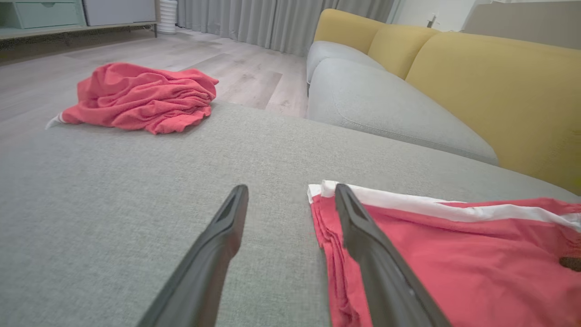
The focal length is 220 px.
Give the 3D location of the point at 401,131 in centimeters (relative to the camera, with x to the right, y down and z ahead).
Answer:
(31.6, -12.3, 62.6)

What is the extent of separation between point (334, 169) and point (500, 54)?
1.006 meters

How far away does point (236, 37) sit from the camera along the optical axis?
3347 millimetres

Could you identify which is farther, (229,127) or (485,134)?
(485,134)

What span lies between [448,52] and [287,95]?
1067 millimetres

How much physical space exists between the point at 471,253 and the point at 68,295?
331 mm

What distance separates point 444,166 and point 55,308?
1.615 feet

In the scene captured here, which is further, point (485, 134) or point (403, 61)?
point (403, 61)

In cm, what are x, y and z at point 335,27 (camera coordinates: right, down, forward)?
(49.8, -165.8, 245.3)

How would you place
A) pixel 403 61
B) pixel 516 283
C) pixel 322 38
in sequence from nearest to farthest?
1. pixel 516 283
2. pixel 403 61
3. pixel 322 38

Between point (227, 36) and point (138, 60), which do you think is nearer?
point (138, 60)

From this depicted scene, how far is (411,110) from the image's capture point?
0.716m

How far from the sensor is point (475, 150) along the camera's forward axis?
25.46 inches

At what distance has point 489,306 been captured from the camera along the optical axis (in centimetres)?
16.9

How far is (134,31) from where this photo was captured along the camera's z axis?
2.415m

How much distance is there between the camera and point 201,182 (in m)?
0.232

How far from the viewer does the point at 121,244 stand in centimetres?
16.8

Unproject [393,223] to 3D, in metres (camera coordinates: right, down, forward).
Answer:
(0.106, 0.050, 0.226)

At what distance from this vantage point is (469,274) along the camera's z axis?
19.1cm

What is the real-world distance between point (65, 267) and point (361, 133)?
0.449m

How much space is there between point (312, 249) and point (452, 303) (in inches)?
4.58

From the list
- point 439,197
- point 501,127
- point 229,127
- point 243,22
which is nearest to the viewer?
point 439,197

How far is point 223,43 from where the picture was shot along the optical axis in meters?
2.899
